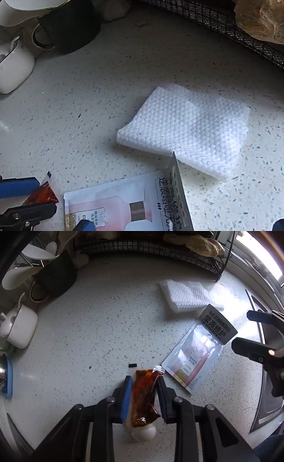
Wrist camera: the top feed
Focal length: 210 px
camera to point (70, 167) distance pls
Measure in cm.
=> 19 cm
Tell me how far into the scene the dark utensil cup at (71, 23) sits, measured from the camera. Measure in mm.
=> 287 mm
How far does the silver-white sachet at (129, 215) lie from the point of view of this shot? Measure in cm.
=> 15 cm
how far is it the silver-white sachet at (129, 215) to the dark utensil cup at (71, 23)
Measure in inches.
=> 11 in
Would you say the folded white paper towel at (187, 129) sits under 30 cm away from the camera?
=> yes
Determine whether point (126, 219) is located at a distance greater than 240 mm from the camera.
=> no
